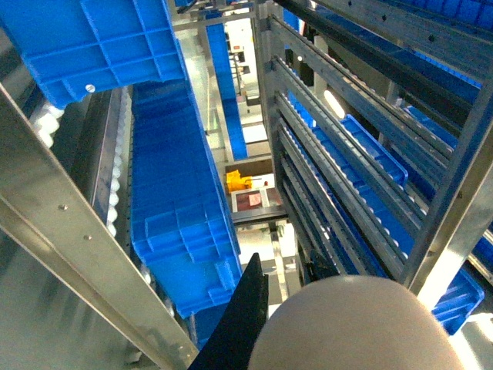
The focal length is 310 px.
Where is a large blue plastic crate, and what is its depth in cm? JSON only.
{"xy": [75, 44], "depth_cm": 32.9}
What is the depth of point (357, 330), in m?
0.07
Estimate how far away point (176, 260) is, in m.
0.56
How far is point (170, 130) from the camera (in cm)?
75.5
